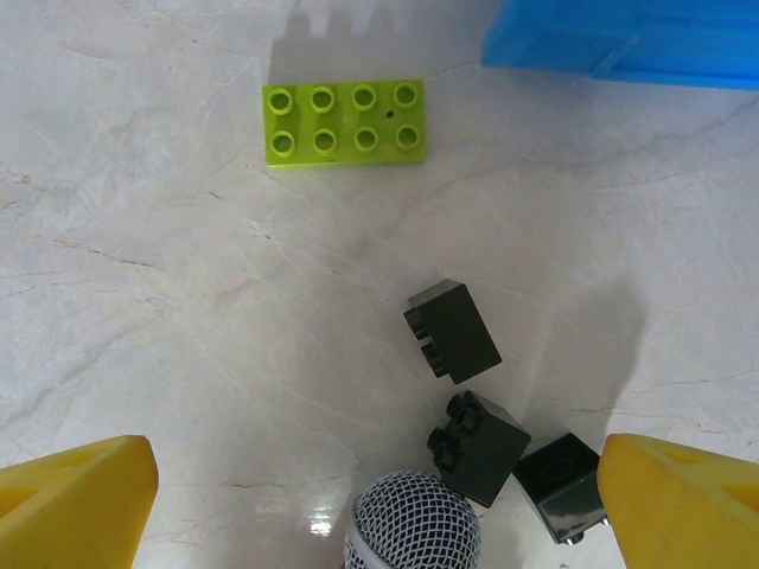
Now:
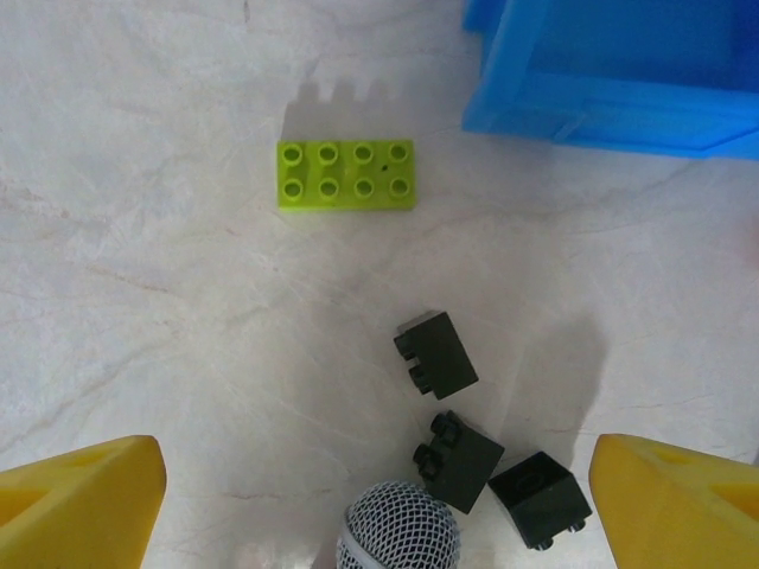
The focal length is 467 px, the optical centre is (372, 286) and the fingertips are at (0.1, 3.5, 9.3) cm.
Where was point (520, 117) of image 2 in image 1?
[553, 45]
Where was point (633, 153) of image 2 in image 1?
[689, 87]
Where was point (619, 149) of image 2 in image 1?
[672, 83]
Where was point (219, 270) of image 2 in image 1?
[205, 240]
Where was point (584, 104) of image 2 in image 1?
[637, 23]
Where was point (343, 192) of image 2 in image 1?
[341, 145]
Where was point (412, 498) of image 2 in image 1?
[426, 493]
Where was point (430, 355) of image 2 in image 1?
[446, 335]
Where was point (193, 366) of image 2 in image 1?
[182, 348]
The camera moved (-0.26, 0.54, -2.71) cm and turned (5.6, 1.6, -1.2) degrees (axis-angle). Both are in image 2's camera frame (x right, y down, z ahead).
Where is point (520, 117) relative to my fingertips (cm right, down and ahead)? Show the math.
Match in image 1: (553, 45)
Lens distortion: small, but there's too little parallax to triangulate reliably
Estimated depth ≈ 18.3 cm
Right of the camera = (x - centre x) * depth / focal length = (520 - 372) * 18.3 / 467 = 5.8 cm
Down from the camera = (y - centre y) * depth / focal length = (117 - 286) * 18.3 / 467 = -6.6 cm
Offset = (right, down, depth) - fingertips = (5.8, -6.6, 18.3) - (0.1, 3.5, 9.3) = (5.7, -10.1, 9.0) cm
Between the fingers? no
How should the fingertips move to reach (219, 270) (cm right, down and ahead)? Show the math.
Match in image 1: (205, 240)
Lens distortion: small
Without the rotation = (205, 240) rotated by (-5.6, -1.6, 1.2) degrees = (192, 282)
Parallax in x = 192 - 219 = -27 px
Pixels from centre = 192 - 372 = -180 px
Depth = (focal length * move right - pixels from centre * move ahead) / parallax = (467 * (-0.26) - (-180) * (-2.71)) / (-27) = (-121.42 - 487.8) / (-27) = -609.22 / (-27) = 22.6 cm
Right of the camera = (x - centre x) * depth / focal length = (219 - 372) * 22.6 / 467 = -7.4 cm
Down from the camera = (y - centre y) * depth / focal length = (270 - 286) * 22.6 / 467 = -0.8 cm
Offset = (right, down, depth) - fingertips = (-7.4, -0.8, 22.6) - (0.1, 3.5, 9.3) = (-7.5, -4.3, 13.3) cm
Between the fingers? no
